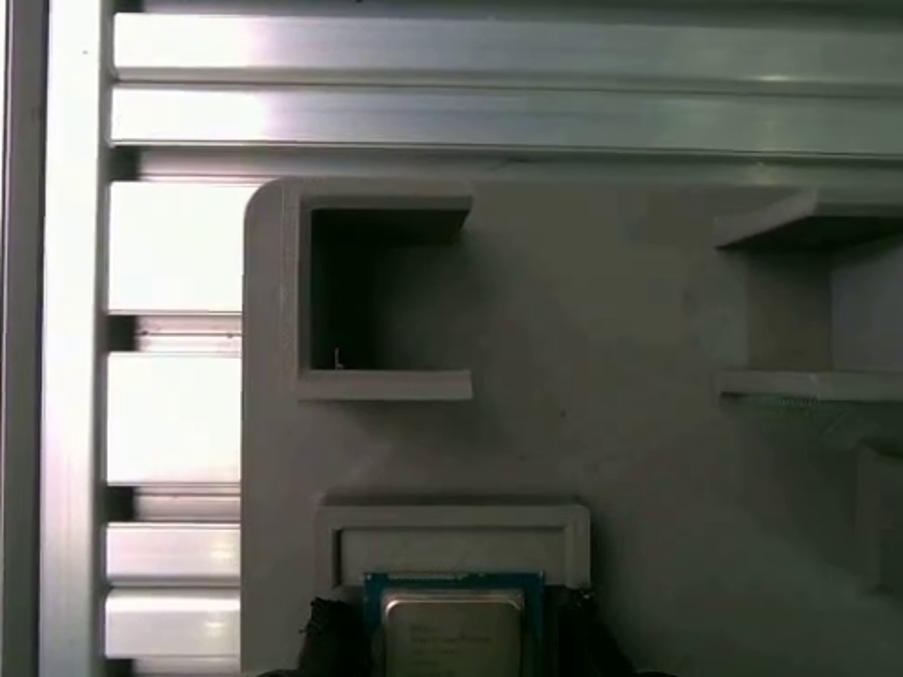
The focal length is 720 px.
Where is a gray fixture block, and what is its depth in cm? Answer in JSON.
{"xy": [869, 288], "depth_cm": 15.1}
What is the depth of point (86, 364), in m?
0.167
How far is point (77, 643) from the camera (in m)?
0.167
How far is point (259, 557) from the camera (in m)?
0.161
